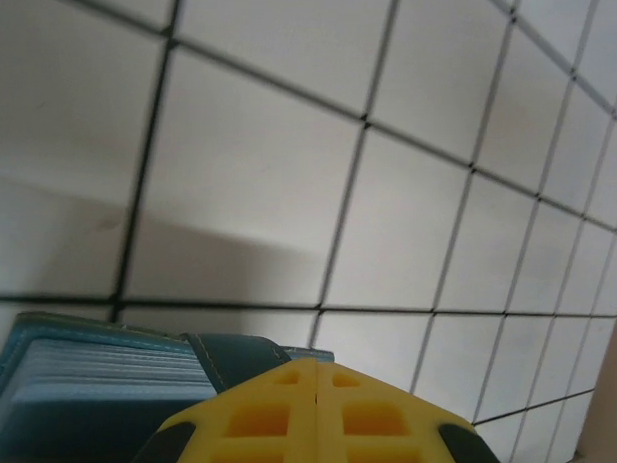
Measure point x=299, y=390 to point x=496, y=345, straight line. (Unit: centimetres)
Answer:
30.7 centimetres.
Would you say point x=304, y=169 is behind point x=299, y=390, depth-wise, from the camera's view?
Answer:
Yes.
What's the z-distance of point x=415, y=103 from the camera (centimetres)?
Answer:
21.9 centimetres.
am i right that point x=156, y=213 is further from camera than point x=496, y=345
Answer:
No.
